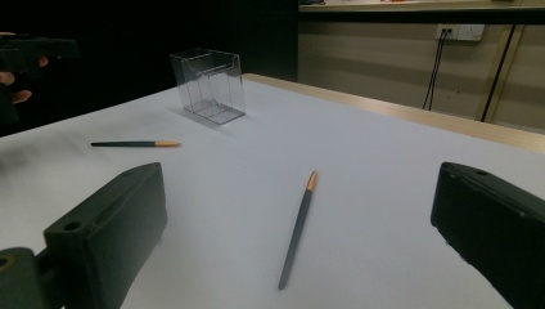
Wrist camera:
Weighing the surface at column 324, row 251 against the surface at column 485, row 263 for camera distance, the nearer is the surface at column 485, row 263.
The surface at column 387, row 296 lies at roughly 0.190 m from the camera.
The surface at column 62, row 198 appears at a camera distance of 0.320 m.
The picture puts the surface at column 477, row 57 at a depth of 1.229 m.
The range from the camera to the surface at column 46, row 169 is 0.382 m.
The estimated depth of the surface at column 250, row 59 from the camera is 1.178 m.
